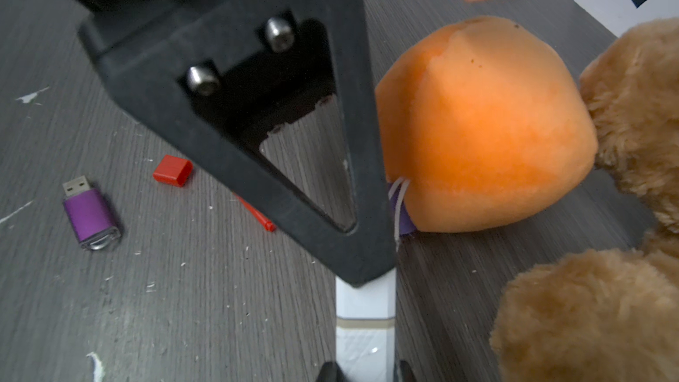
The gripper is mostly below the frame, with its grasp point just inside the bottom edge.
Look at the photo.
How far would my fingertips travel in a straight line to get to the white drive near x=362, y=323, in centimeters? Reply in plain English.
Distance from the fingertips to the white drive near x=362, y=323: 1.9 cm.

